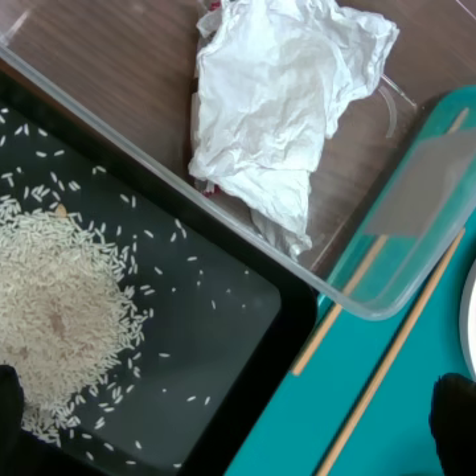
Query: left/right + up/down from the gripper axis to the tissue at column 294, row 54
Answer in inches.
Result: right: 1.5 in, then up: 2.3 in
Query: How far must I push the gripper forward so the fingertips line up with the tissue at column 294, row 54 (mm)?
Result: 207 mm
